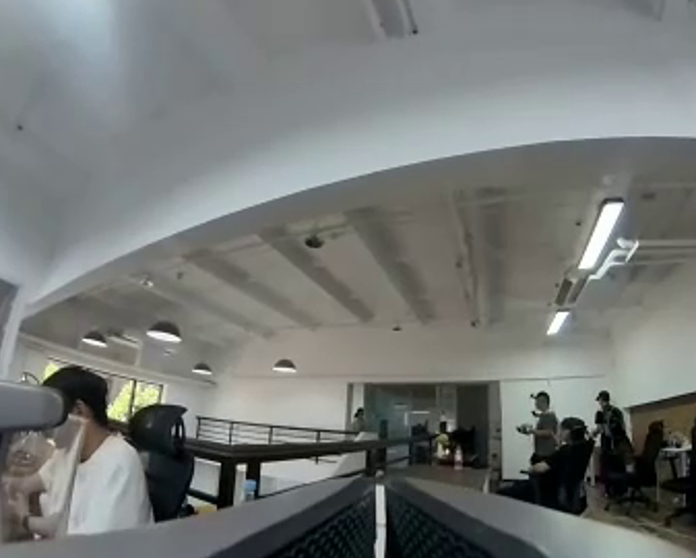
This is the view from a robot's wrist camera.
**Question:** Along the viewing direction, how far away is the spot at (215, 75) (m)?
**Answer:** roughly 2.45 metres

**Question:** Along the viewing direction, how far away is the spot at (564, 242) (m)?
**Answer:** roughly 3.67 metres

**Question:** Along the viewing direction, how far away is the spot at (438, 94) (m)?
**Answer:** roughly 1.47 metres

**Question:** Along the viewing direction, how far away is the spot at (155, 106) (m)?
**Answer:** roughly 2.71 metres

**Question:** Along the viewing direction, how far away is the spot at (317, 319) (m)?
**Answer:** roughly 7.48 metres

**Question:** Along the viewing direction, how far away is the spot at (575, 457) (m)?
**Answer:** roughly 2.09 metres

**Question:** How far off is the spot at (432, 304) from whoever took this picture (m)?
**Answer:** roughly 6.17 metres

